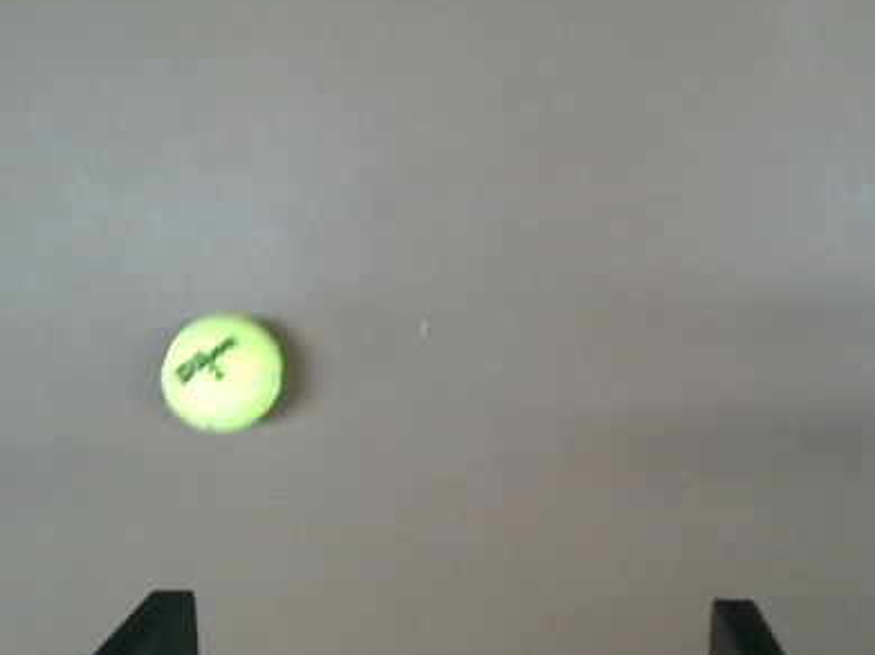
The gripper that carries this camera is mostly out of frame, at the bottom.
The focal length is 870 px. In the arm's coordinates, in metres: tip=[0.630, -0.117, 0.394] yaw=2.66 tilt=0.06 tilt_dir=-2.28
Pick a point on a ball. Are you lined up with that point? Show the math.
Ball: at (220, 375)
Where the gripper would land: (486, 399)
Offset right in the image ~ -0.150 m
Offset up in the image ~ 0.024 m
Image right, in the arm's axes = (cos(yaw), sin(yaw)) = (cos(2.66), sin(2.66)) = (-0.886, 0.463)
Image up, in the arm's axes = (-sin(yaw), cos(yaw)) = (-0.463, -0.886)
Move = offset right * image right + offset up * image up = -0.150 * (-0.886, 0.463) + 0.024 * (-0.463, -0.886) = (0.122, -0.091) m
Target = tip + move = (0.630, -0.117) + (0.122, -0.091) = (0.752, -0.208) m
Length of the move = sqrt(0.122**2 + (-0.091)**2) = 0.152 m
Lined up (within 0.02 m)? 0.152 >= 0.02, so no
